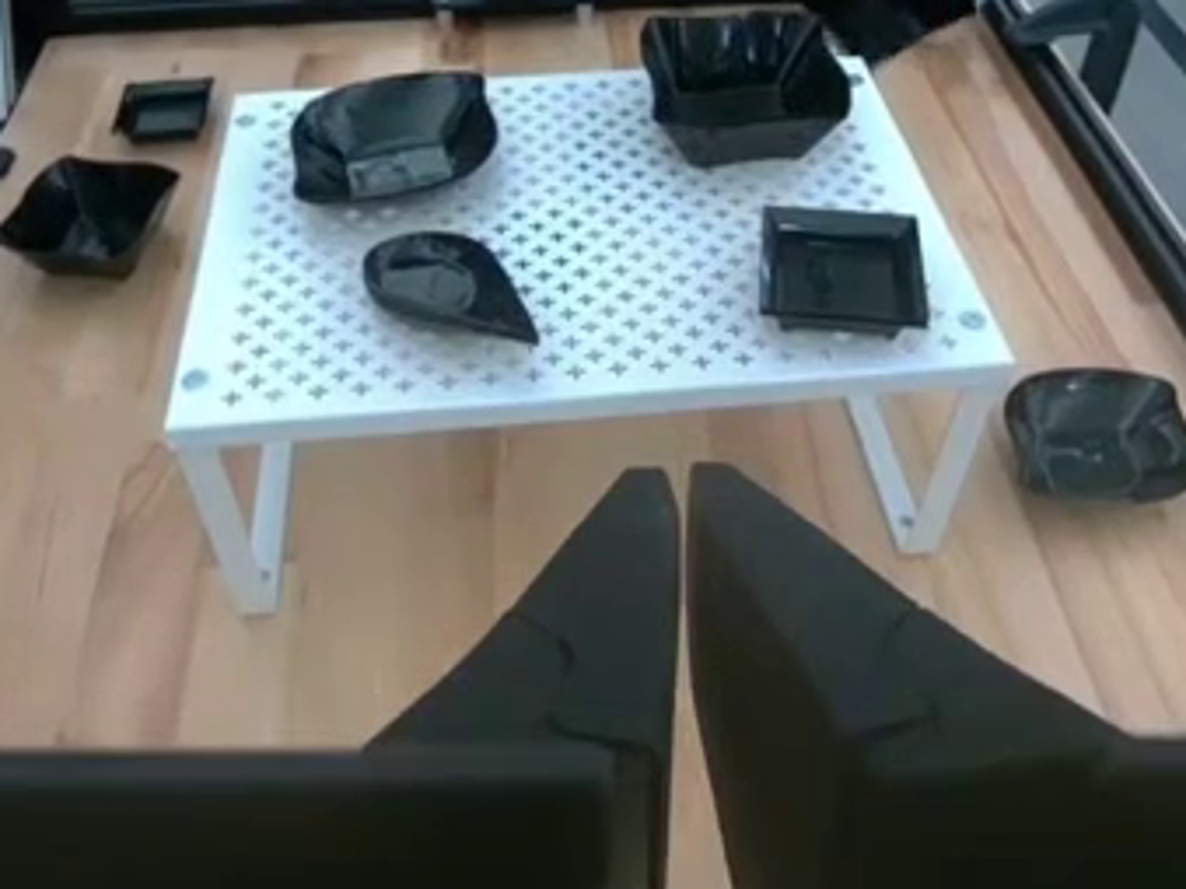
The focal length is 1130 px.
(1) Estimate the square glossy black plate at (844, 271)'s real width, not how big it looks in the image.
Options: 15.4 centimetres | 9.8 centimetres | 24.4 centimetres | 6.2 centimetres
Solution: 6.2 centimetres
